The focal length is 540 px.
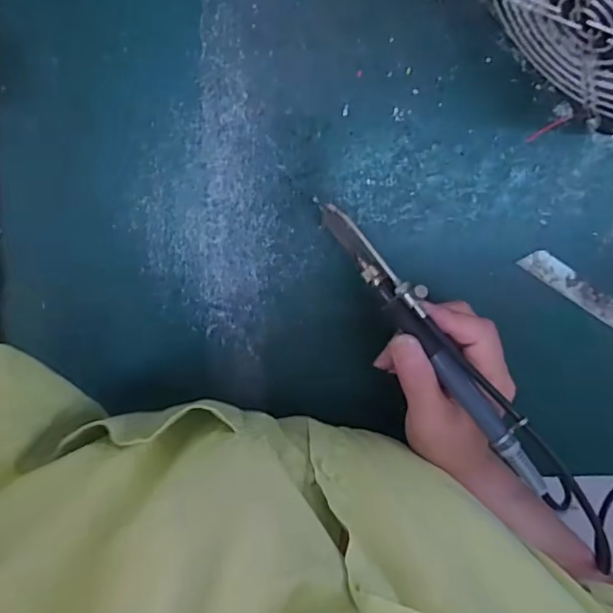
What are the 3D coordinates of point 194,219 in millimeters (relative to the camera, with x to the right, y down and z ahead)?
(-73, -57, 356)

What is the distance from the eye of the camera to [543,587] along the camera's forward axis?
0.265 metres

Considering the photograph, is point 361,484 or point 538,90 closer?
point 361,484

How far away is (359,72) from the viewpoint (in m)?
0.339

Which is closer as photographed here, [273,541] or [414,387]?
[273,541]

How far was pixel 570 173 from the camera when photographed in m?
0.361

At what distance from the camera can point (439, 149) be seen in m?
0.354

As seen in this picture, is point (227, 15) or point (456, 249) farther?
point (456, 249)

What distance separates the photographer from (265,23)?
0.330m

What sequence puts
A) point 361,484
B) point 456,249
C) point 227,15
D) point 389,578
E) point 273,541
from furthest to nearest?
point 456,249
point 227,15
point 361,484
point 389,578
point 273,541

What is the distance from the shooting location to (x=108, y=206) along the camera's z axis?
1.150 ft

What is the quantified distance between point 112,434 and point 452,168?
10.28 inches

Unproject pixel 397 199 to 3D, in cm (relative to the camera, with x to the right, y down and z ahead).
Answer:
(6.1, -7.2, 36.0)

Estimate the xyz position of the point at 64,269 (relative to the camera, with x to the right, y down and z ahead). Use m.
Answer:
(-0.157, -0.025, 0.359)

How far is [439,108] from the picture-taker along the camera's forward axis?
13.64 inches

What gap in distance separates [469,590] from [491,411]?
3.85 inches

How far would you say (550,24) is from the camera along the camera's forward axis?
0.957 feet

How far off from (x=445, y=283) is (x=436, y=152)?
0.290ft

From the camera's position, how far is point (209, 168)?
0.349 metres

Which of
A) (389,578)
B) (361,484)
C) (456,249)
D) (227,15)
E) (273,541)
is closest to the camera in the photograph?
(273,541)

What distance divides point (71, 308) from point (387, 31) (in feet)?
0.894

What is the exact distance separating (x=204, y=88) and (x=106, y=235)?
0.113m

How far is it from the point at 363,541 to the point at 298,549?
0.173 ft
